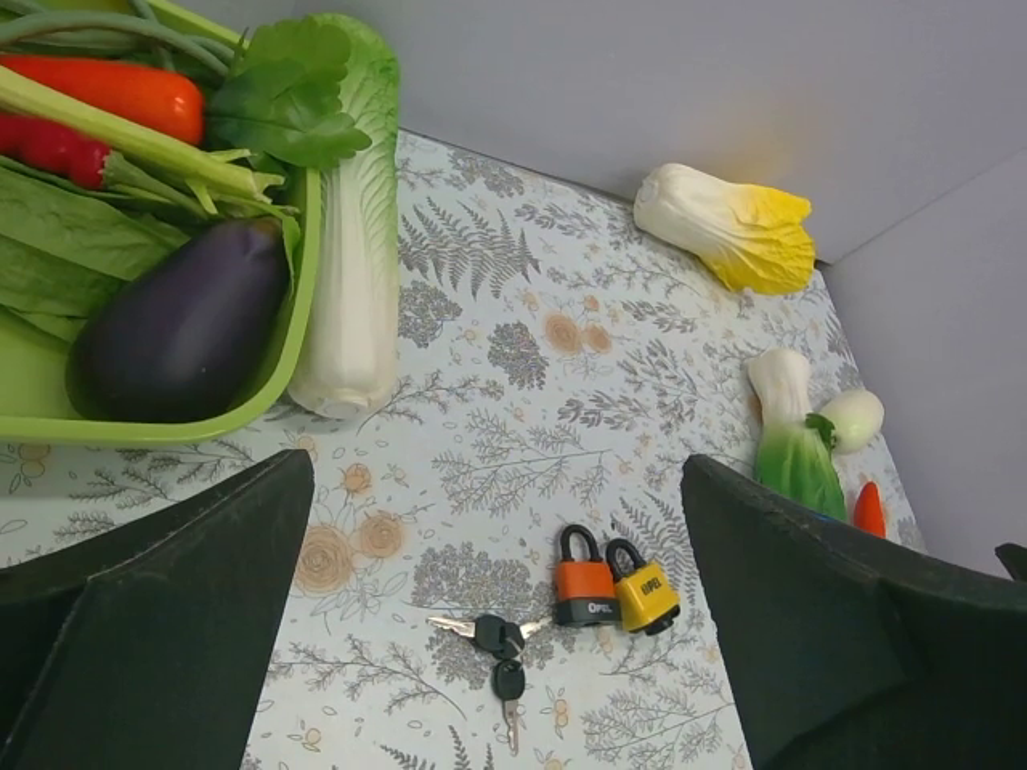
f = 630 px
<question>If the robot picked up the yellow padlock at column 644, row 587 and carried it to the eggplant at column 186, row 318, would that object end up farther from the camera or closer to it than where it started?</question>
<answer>closer</answer>
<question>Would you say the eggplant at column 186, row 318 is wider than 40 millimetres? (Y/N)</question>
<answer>Y</answer>
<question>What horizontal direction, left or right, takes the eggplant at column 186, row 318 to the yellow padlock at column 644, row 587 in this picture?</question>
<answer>right</answer>
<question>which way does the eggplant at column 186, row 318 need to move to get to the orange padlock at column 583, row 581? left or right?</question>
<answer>right</answer>
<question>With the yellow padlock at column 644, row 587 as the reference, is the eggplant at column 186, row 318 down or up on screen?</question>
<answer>up</answer>
